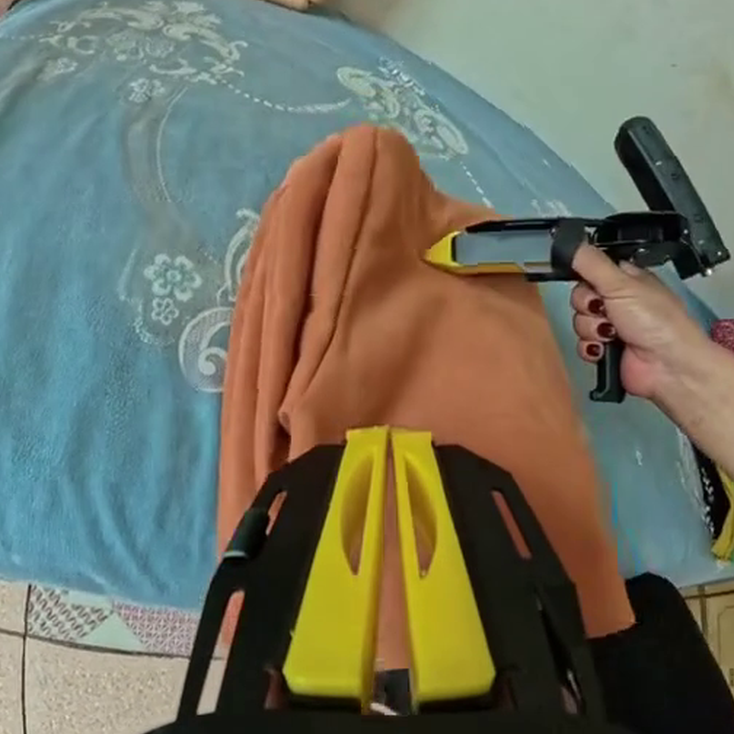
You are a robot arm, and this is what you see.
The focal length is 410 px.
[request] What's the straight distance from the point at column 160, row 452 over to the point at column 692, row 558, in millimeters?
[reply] 810 mm
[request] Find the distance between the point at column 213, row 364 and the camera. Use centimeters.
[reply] 27.8 cm
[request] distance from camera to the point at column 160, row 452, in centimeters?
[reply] 23.2 cm
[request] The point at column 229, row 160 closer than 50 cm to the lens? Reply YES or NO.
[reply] YES
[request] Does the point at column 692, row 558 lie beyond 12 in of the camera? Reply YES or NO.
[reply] YES
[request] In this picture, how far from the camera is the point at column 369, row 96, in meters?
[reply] 0.614 m
